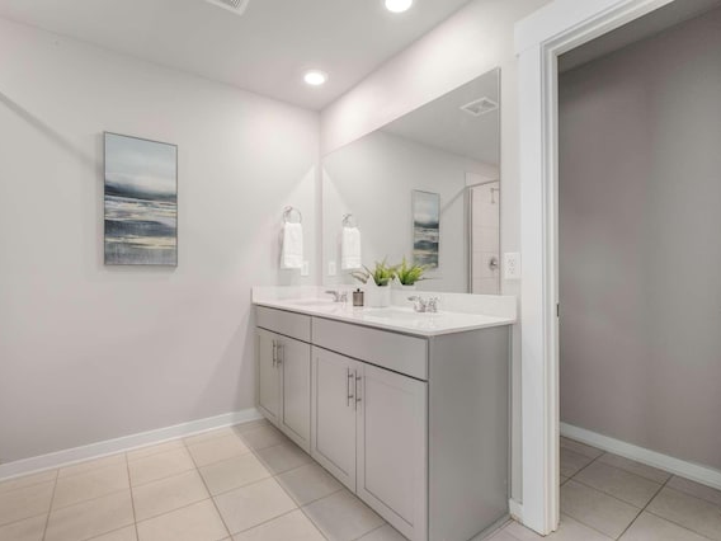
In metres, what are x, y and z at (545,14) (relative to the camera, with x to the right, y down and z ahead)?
(0.77, -1.07, 1.58)

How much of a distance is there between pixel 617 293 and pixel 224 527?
2.45 meters

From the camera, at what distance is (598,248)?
2370 mm

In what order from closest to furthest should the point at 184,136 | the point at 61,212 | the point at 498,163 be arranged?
the point at 498,163 → the point at 61,212 → the point at 184,136

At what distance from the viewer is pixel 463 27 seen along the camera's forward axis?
6.33ft

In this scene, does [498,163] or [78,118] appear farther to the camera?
[78,118]

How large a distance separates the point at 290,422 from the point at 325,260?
1.26 m

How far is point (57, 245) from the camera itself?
7.15 feet

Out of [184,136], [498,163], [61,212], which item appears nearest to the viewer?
[498,163]

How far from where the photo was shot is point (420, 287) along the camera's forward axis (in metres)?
2.24

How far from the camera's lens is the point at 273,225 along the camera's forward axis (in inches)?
116

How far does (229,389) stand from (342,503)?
1.31m

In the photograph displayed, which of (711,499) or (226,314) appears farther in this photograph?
(226,314)

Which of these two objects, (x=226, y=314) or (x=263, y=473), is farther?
(x=226, y=314)

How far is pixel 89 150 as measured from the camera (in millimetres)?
2268

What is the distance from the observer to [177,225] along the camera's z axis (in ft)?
8.29

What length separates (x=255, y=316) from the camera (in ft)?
9.37

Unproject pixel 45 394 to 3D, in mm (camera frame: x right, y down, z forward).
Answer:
(-1784, 699, 2144)

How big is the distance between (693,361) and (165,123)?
3427 millimetres

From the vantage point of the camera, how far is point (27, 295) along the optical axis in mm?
2100

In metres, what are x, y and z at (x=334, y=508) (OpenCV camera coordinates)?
(-0.12, 1.11, 1.76)

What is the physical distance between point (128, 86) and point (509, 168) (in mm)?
2347

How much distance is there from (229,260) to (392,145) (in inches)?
55.4
